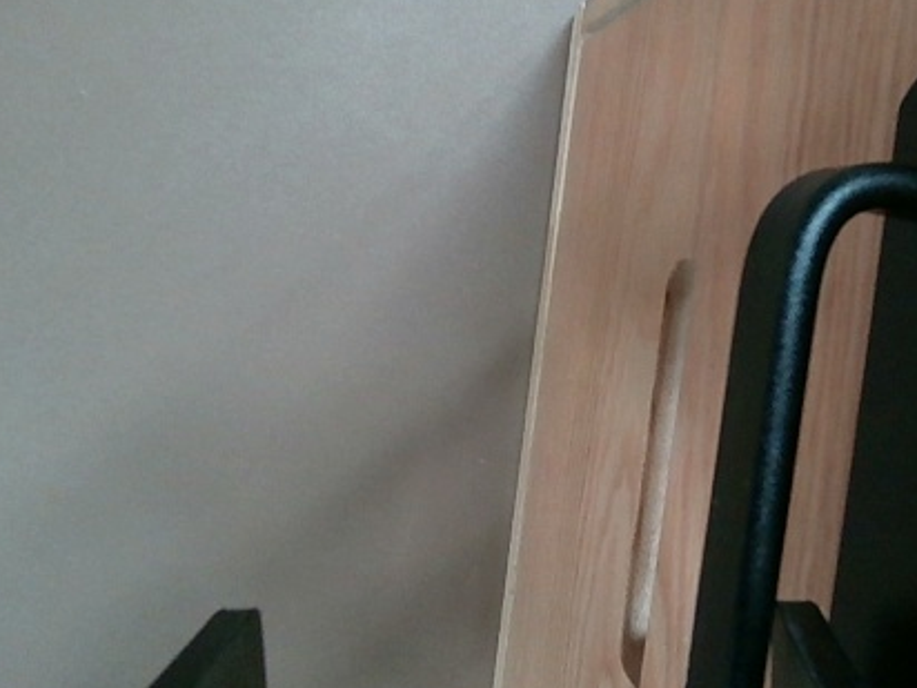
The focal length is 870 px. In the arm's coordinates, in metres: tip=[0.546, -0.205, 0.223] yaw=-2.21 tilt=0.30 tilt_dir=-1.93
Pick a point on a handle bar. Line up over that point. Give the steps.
Handle bar: pixel (748, 515)
Spot straight below the gripper: (401, 387)
Offset right in the image ≈ 0.027 m
Offset up in the image ≈ 0.022 m (as if seen from straight overhead; perspective puts the point's pixel below the landing spot)
Image right, in the arm's axes = (cos(yaw), sin(yaw)) = (cos(-2.21), sin(-2.21)) = (-0.597, -0.803)
Image up, in the arm's axes = (-sin(yaw), cos(yaw)) = (0.803, -0.597)
Move = offset right × image right + offset up × image up = 0.027 × (-0.597, -0.803) + 0.022 × (0.803, -0.597) = (0.002, -0.035) m
Target = tip + move = (0.546, -0.205) + (0.002, -0.035) = (0.548, -0.240) m
Distance to move = √(0.002² + (-0.035)²) = 0.035 m
Already lined up (within 0.02 m)? 0.035 ≥ 0.02, so no
